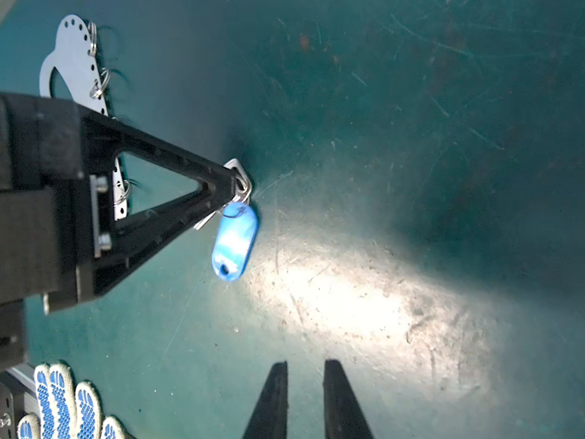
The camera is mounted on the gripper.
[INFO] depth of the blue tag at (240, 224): 182 millimetres
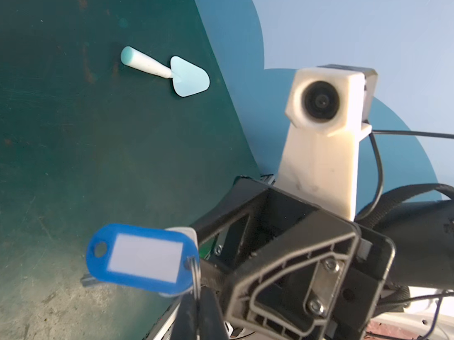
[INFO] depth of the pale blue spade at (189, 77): 523 millimetres
